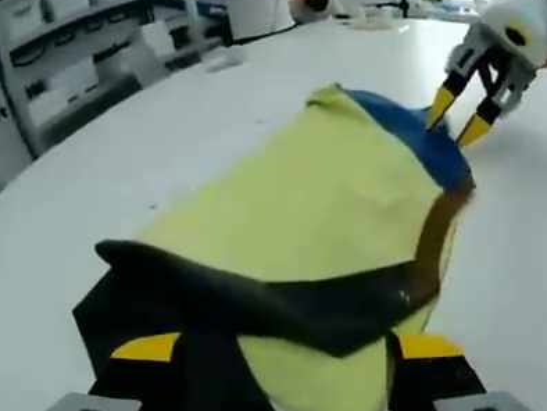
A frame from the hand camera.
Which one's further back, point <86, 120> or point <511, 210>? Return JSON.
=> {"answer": "point <86, 120>"}
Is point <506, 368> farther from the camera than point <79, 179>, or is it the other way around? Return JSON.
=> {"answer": "point <79, 179>"}
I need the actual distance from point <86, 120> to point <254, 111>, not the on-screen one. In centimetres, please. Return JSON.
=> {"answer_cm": 189.9}
